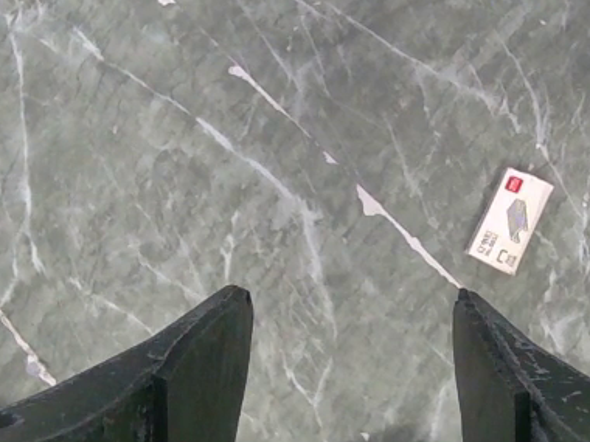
Relative to the camera, the point at (492,36) sits at a depth of 39.1 centimeters.
The point at (443,269) sits 38.6 centimeters from the camera.
The camera sees the point at (570,318) at a depth of 36.4 centimeters.
The camera is separated from the point at (205,405) by 11.3 centimeters.
The point at (87,441) appears at a camera distance of 7.2 centimeters.
The point at (134,279) is at a depth of 43.8 centimeters.
The distance from the camera to the point at (42,64) comes out to 47.1 centimeters.
